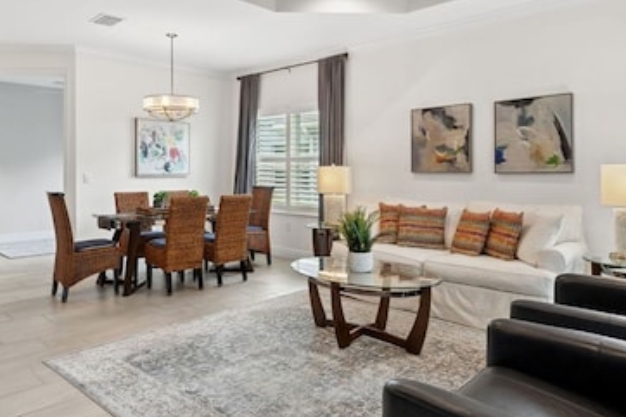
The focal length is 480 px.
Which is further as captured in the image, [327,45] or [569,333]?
[327,45]

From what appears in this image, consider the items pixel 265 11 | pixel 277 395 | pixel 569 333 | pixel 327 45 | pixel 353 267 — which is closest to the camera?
pixel 569 333

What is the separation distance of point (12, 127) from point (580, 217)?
9.23 meters

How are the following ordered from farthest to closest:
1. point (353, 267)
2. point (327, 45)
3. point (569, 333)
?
point (327, 45)
point (353, 267)
point (569, 333)

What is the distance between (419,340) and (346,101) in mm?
3567

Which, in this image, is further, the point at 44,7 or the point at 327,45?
the point at 327,45

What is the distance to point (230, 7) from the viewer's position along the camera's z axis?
4412mm

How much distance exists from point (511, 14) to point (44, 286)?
5.60 meters

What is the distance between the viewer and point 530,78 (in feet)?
14.6

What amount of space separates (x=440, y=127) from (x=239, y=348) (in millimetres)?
3133

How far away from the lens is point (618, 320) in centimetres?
201

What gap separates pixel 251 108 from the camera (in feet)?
23.8

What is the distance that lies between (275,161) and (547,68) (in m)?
3.96

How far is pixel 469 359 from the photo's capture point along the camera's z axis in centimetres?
326

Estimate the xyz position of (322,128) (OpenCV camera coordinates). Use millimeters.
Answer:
(138, -1060, 6249)

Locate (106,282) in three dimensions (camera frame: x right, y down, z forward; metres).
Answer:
(-2.24, 0.79, 5.42)

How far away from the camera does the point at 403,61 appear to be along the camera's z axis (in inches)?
214

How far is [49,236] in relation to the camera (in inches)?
362

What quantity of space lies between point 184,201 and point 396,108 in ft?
8.60

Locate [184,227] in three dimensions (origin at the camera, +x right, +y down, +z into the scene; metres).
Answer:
(-1.27, 0.17, 4.88)

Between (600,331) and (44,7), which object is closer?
(600,331)

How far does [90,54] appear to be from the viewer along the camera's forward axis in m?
6.20

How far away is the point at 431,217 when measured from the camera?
15.6 ft
